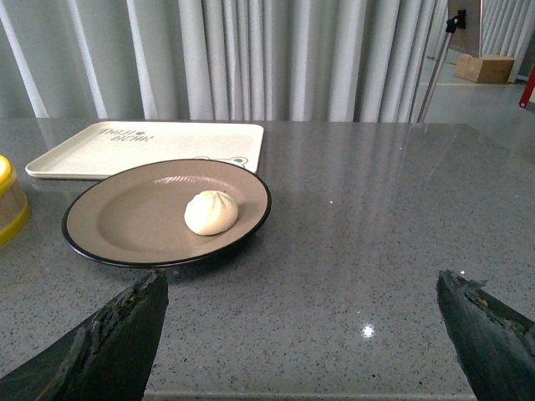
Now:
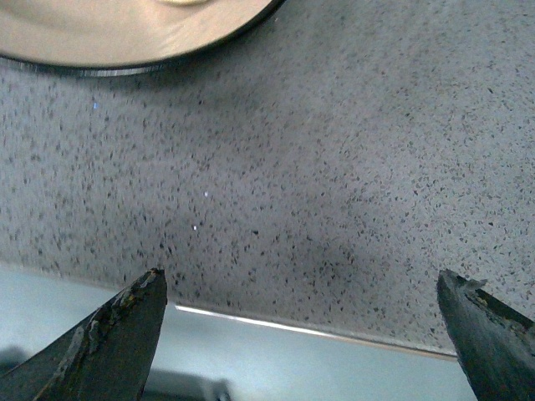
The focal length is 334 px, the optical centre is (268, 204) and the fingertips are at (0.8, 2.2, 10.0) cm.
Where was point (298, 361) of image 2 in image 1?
out of view
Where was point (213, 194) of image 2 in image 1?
[246, 326]
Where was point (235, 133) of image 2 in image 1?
[252, 292]
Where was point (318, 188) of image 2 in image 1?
[311, 311]
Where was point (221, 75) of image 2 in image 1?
[238, 266]
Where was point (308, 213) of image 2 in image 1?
[309, 327]
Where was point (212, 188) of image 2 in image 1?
[245, 323]
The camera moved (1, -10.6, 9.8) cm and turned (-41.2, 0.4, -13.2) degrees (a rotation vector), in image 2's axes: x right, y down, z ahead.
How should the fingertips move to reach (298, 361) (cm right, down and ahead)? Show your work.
In image 1: out of view, so can't triangulate
Depth ≈ 16.2 cm
Right of the camera = (x - centre x) · depth / focal length = (298 - 268) · 16.2 / 334 = 1.5 cm
Down from the camera = (y - centre y) · depth / focal length = (361 - 204) · 16.2 / 334 = 7.6 cm
Offset = (right, down, depth) - fingertips = (1.5, 7.6, 16.2) - (0.8, 2.2, 10.0) = (0.7, 5.4, 6.2) cm
Would the fingertips close on that exact spot? no
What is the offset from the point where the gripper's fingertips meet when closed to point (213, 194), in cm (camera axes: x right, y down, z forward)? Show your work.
In image 1: (246, 326)
Lens distortion: small
With the camera's turn undone = (246, 326) rotated by (41.2, -0.4, 13.2) degrees = (245, 68)
Parallax in y = 68 - 194 = -126 px
Pixels from centre = 68 - 204 = -136 px
Depth = (focal length · move down - pixels from centre · move ahead) / parallax = (334 · (-10.6) - (-136) · 9.8) / (-126) = (-3540.4 - (-1332.8)) / (-126) = -2207.6 / (-126) = 17.5 cm
Right of the camera = (x - centre x) · depth / focal length = (213 - 268) · 17.5 / 334 = -2.9 cm
Down from the camera = (y - centre y) · depth / focal length = (194 - 204) · 17.5 / 334 = -0.5 cm
Offset = (right, down, depth) - fingertips = (-2.9, -0.5, 17.5) - (0.8, 2.2, 10.0) = (-3.7, -2.7, 7.5) cm
Would the fingertips close on that exact spot? no
